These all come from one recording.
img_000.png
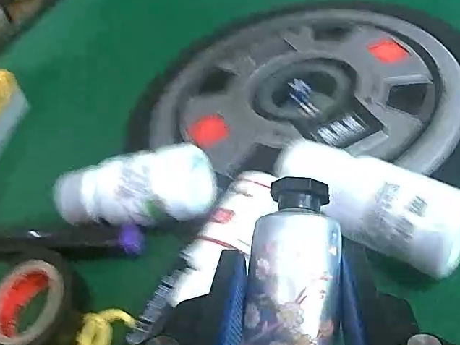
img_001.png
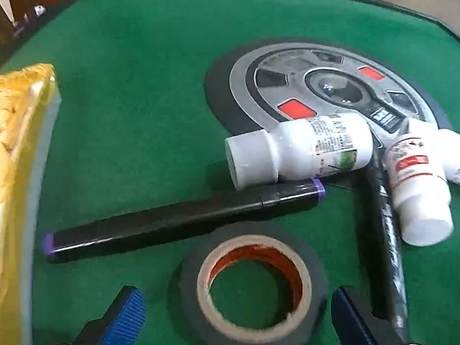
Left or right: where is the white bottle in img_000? Left
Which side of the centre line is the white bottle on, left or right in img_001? Right
